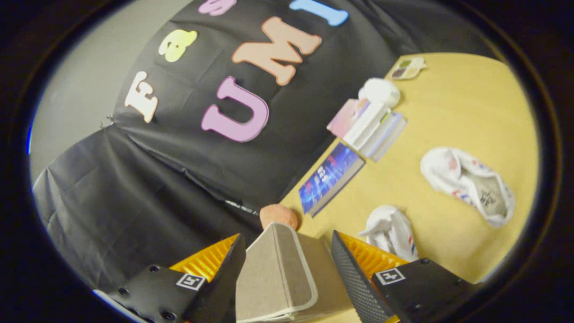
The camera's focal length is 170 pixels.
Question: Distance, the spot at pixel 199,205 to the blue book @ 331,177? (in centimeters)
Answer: That's roughly 70.5 centimetres.

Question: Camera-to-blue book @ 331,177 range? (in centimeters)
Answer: It's roughly 56.4 centimetres from the lens.

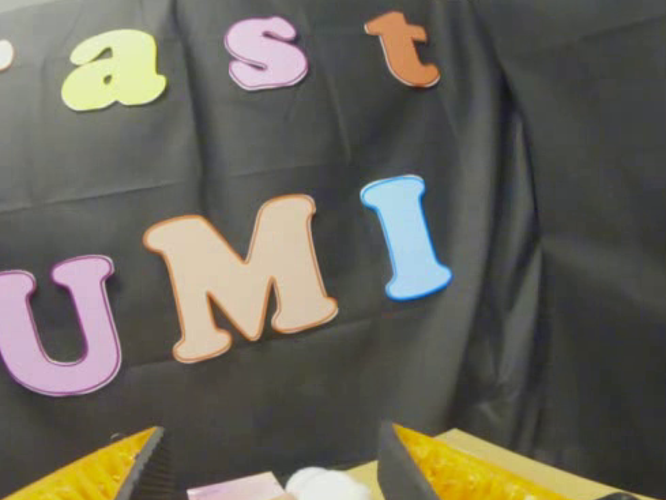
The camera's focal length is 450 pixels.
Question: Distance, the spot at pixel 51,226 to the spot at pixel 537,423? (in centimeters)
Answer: That's roughly 132.4 centimetres.

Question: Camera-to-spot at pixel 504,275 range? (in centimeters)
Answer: It's roughly 106.7 centimetres from the lens.

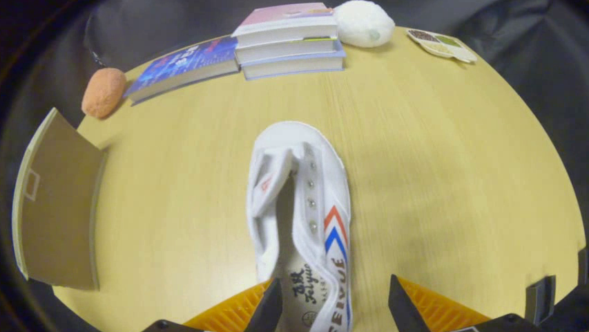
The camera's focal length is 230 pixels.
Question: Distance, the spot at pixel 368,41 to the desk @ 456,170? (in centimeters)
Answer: That's roughly 32.8 centimetres.

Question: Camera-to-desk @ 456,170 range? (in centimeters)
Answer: It's roughly 22.6 centimetres from the lens.

